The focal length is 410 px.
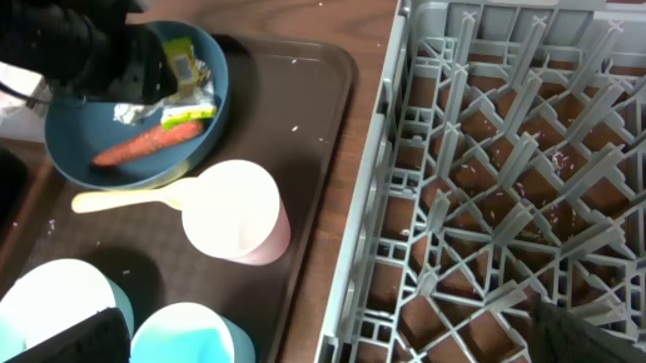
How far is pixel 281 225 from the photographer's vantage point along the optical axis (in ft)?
1.045

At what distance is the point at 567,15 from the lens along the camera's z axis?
1.199 ft

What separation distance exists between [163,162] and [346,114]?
0.198 m

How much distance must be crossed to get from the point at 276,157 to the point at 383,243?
0.141 meters

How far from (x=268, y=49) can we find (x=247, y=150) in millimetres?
129

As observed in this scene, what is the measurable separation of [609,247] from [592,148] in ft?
0.297

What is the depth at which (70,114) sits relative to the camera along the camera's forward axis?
1.431 ft

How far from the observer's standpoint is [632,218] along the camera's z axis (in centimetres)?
32.0

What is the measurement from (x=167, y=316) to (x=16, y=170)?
296 mm

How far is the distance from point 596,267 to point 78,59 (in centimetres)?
43.2

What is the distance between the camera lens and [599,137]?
35.8 cm

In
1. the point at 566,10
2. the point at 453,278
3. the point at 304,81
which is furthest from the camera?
the point at 304,81

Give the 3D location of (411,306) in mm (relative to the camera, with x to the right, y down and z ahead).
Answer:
(72, 102, 329)

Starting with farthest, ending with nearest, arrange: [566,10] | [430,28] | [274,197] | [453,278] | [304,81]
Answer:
1. [304,81]
2. [430,28]
3. [566,10]
4. [453,278]
5. [274,197]

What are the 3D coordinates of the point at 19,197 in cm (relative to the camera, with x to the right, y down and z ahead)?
(-33.6, 1.7, 44.2)

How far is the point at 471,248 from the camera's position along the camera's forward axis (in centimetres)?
33.7

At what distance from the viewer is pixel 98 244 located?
0.403 metres

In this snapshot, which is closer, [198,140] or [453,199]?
[453,199]

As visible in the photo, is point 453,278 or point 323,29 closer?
point 453,278

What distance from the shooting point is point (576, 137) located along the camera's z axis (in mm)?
350

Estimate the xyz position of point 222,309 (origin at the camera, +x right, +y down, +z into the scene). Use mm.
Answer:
(-89, 114, 357)

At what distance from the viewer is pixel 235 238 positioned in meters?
0.297
